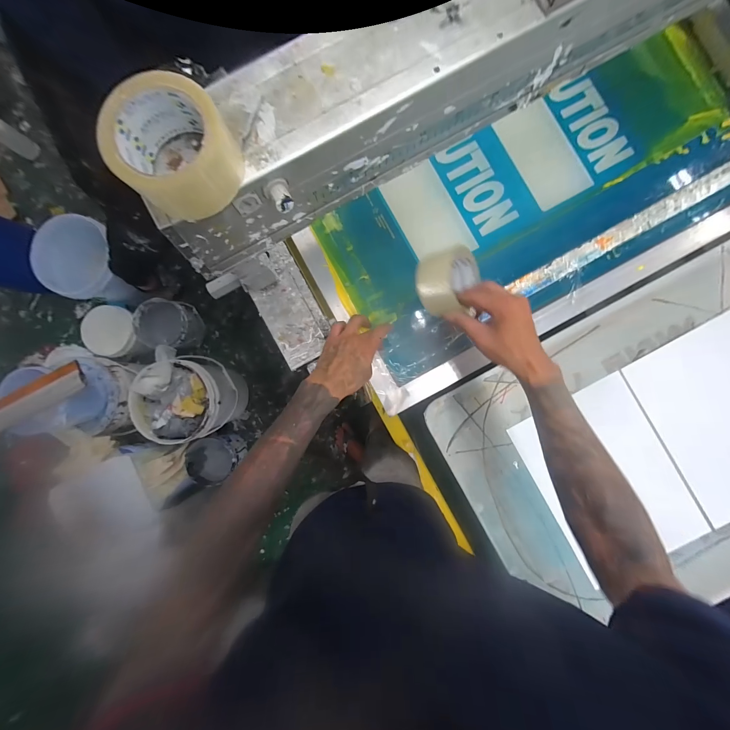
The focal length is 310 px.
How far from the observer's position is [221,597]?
1.042 ft

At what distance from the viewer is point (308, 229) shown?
22.69 inches

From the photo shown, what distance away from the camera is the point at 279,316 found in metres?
0.554

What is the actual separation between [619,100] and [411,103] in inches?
23.35

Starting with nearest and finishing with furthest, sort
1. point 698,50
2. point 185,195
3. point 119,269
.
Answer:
point 185,195 → point 698,50 → point 119,269

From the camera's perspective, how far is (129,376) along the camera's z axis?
49.96 inches

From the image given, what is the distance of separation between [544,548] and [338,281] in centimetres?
58.2

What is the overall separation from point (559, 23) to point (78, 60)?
0.722m

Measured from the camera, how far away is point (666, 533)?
1.962ft

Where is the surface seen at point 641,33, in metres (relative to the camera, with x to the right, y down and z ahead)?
(0.361, -0.434, 0.403)

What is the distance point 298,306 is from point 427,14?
1.287 feet

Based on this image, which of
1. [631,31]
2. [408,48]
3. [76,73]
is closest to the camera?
[408,48]

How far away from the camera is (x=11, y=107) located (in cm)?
160.5

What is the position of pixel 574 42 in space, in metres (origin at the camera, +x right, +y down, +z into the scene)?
(0.243, -0.374, 0.357)

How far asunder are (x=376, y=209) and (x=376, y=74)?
305mm

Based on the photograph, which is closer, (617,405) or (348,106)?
(348,106)

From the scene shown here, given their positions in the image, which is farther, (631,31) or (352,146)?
(631,31)

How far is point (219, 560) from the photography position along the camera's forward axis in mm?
322

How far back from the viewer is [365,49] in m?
0.307

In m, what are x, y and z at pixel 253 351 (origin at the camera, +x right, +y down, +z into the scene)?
(-0.563, -0.069, 1.556)

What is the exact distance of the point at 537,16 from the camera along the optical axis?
0.303 m

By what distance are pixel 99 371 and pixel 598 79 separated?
1691mm

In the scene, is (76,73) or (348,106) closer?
(348,106)
